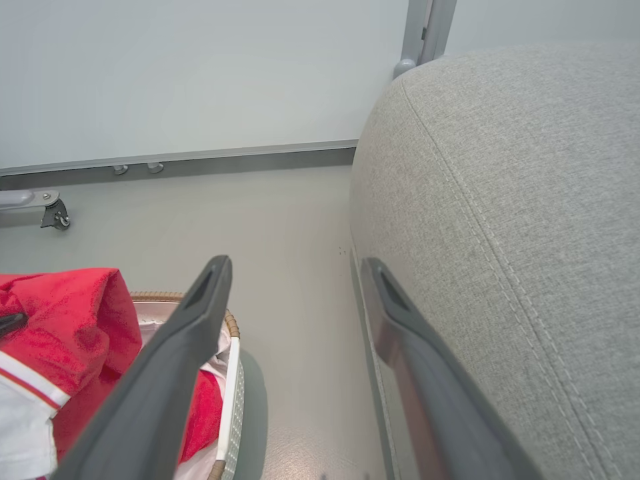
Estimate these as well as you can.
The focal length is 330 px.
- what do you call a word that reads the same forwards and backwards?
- It's called a palindrome, like "level".
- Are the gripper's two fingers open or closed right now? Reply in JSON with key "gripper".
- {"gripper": "open"}
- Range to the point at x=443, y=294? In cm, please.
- 21.7 cm
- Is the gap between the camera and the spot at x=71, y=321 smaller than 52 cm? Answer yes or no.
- yes
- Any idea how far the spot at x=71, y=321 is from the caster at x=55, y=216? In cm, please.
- 55.3 cm
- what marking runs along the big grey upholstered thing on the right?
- a line of seam stitching
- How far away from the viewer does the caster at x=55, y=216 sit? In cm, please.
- 61.2 cm
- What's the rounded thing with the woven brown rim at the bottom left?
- It's a basket with a light-coloured lining, holding red and white fabric.
